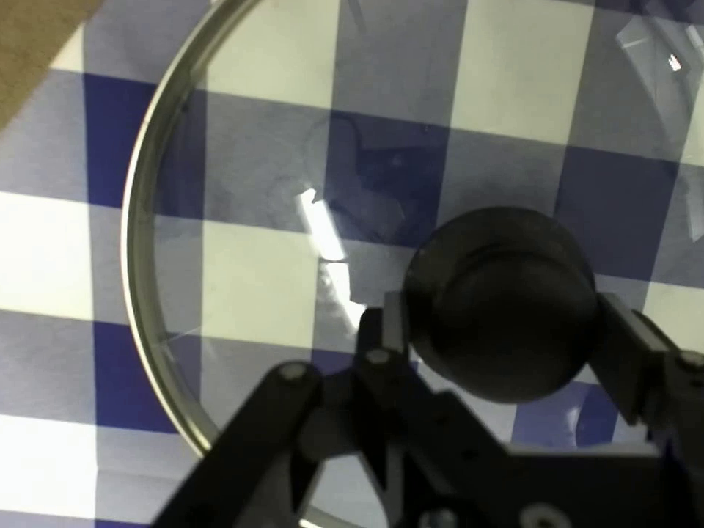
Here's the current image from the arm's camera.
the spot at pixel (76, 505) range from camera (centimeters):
23.4
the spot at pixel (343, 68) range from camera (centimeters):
18.1
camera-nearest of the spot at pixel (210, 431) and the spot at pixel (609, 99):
spot at pixel (609, 99)
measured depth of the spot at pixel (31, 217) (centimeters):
20.4
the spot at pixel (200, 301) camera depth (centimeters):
20.7
